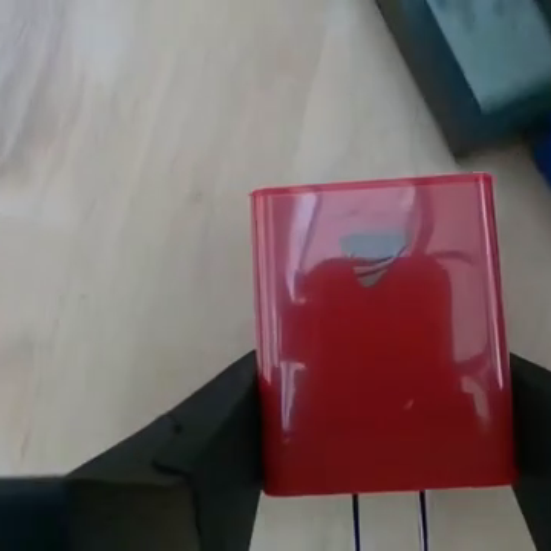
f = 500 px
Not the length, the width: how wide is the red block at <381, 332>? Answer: approximately 0.04 metres
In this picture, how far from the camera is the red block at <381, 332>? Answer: approximately 0.09 metres
